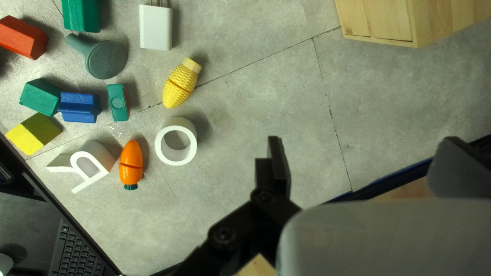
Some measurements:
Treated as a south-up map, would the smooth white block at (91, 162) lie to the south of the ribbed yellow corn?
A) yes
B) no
B
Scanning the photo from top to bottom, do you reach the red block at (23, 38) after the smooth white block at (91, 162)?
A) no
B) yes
A
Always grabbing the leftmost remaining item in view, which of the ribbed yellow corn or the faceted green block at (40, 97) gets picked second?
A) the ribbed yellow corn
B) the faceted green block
A
